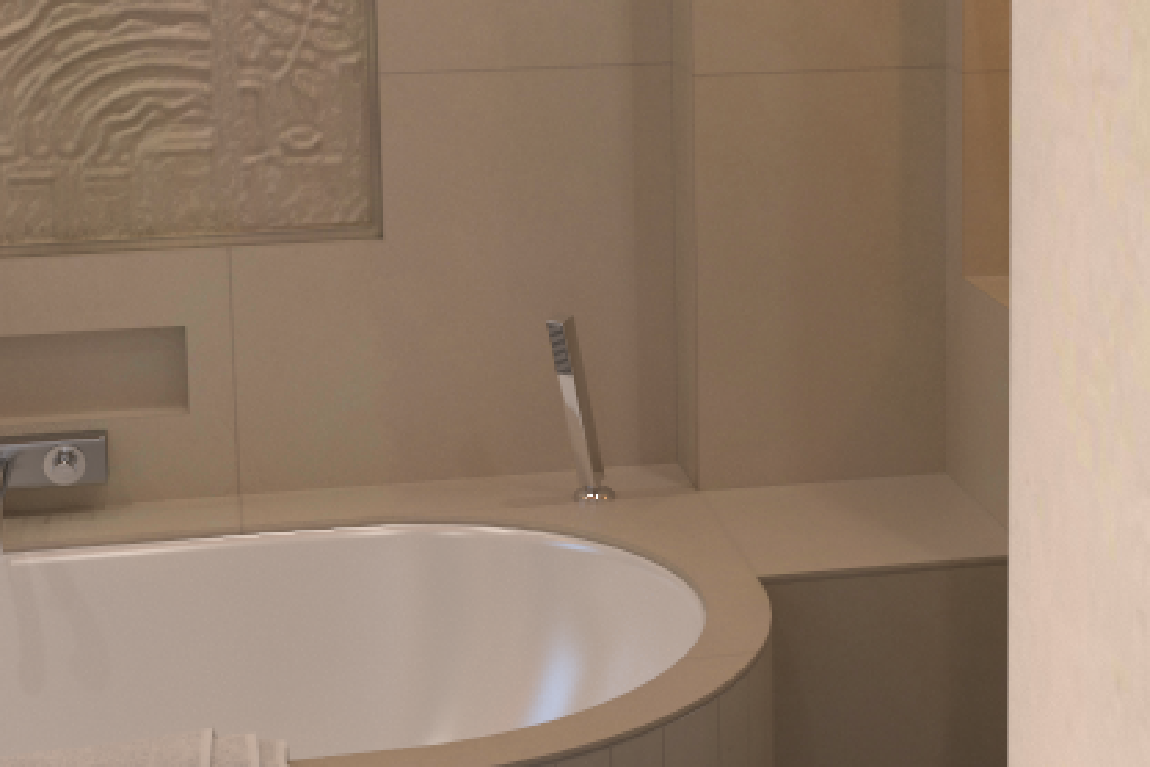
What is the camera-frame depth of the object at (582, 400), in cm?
343.1
